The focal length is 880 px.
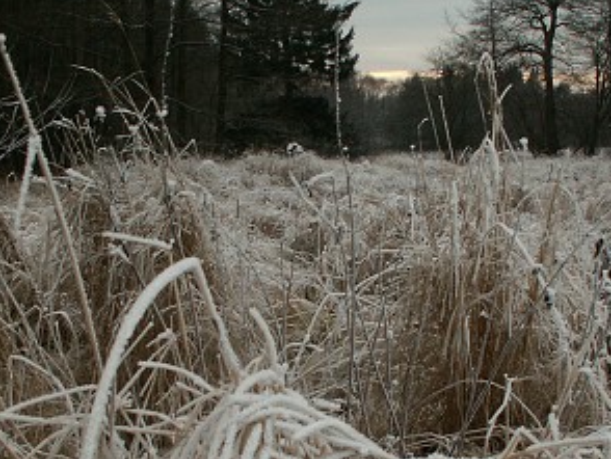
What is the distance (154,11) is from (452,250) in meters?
17.9

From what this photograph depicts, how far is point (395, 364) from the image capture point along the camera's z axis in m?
2.11

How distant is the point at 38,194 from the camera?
570 centimetres

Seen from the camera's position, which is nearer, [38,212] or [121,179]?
[121,179]

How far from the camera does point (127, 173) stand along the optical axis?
333 centimetres

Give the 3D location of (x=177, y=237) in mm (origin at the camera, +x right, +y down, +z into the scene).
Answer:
(-354, 26, 2489)

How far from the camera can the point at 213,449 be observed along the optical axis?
24.1 inches

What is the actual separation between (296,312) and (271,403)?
2.13 m

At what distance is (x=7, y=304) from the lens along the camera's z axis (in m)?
2.50

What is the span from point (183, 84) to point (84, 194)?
1682 cm

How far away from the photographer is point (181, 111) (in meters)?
20.3

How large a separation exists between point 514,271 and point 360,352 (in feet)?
1.39

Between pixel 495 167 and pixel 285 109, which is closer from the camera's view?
pixel 495 167

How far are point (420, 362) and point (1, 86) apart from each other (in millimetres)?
12881

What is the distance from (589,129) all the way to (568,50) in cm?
268

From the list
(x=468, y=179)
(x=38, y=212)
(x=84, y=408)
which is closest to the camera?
(x=84, y=408)

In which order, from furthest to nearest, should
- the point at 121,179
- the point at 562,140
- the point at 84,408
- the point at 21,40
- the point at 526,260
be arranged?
the point at 562,140
the point at 21,40
the point at 121,179
the point at 526,260
the point at 84,408

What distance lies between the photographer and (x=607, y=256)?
5.39 ft

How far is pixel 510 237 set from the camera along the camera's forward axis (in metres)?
2.13

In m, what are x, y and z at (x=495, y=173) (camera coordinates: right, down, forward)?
(0.50, -0.15, 2.34)

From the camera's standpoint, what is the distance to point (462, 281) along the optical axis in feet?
6.68

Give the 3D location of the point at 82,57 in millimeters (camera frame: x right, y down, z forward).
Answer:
(-4234, -3246, 17453)
